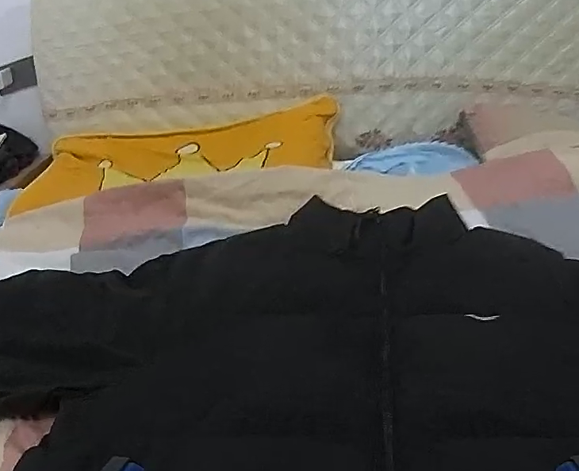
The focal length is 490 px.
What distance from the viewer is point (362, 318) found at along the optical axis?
462mm

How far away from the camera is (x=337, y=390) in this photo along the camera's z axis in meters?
0.375

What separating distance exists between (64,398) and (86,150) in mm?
680

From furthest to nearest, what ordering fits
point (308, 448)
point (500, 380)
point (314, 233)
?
1. point (314, 233)
2. point (500, 380)
3. point (308, 448)

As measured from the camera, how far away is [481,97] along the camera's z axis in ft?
3.216

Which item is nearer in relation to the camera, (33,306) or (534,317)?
(534,317)

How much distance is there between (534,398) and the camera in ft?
1.109

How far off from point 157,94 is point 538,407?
38.39 inches

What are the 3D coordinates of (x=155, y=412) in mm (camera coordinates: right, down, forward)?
(-114, 141, 374)

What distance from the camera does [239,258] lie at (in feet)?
1.846

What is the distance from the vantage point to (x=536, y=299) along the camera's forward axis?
451 mm

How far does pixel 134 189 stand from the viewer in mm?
770

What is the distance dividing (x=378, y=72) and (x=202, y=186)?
1.563 ft

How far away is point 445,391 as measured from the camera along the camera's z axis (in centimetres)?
36.0

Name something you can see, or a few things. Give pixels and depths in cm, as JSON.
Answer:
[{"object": "black puffer jacket", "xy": [360, 400], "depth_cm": 36.3}, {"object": "yellow pillow", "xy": [185, 162], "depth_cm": 84.0}, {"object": "quilted cream headboard", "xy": [384, 27], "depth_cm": 95.2}]

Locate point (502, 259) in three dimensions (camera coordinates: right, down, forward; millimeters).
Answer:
(235, 22, 507)

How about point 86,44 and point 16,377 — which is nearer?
point 16,377

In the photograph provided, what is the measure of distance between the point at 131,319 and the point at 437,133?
0.790m
